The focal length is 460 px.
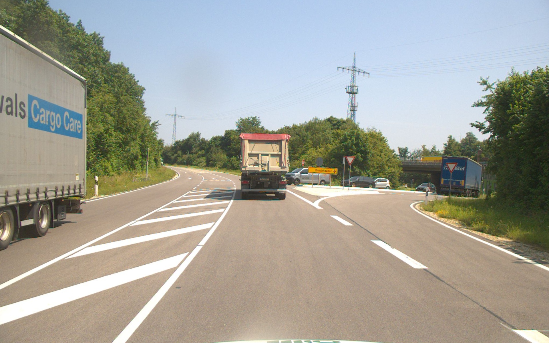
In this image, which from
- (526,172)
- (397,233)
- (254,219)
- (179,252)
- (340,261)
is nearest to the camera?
(340,261)

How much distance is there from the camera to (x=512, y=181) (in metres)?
23.5

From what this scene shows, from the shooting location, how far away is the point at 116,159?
47.8 m

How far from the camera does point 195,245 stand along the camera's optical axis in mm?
9465

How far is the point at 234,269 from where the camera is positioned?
7.09 meters

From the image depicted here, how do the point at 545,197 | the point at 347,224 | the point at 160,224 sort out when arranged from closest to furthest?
1. the point at 160,224
2. the point at 347,224
3. the point at 545,197

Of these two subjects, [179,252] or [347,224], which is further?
[347,224]

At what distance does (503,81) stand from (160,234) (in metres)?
27.9

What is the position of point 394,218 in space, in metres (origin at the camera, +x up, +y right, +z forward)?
(-1.66, 4.07, 16.25)

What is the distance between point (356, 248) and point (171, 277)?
4174 millimetres

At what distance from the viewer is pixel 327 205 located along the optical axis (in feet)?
69.6

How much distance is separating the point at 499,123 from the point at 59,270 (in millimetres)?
24750

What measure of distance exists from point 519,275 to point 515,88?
20556 millimetres

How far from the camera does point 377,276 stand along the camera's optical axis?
22.5 feet

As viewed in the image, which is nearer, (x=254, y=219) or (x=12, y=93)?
(x=12, y=93)

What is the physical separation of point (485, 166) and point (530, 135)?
31.3 feet

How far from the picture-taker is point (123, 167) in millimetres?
52763

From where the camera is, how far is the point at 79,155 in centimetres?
1263

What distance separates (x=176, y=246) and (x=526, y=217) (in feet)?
44.4

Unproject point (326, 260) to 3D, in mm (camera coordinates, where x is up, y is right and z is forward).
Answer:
(-1514, 824, 7962)

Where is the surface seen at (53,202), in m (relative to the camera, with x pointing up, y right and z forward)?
(-0.77, -5.40, 11.07)

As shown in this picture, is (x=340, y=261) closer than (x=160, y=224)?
Yes

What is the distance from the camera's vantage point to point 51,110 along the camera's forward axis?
35.0 ft
